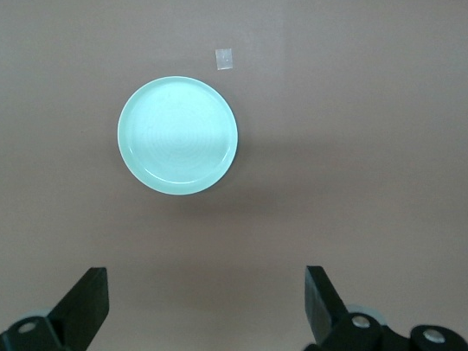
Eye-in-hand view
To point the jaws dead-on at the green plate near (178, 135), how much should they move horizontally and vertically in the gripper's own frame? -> 6.8 cm to the left, then 4.9 cm up
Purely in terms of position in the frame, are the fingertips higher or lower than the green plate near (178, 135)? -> lower
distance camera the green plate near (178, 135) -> ~52.9 cm
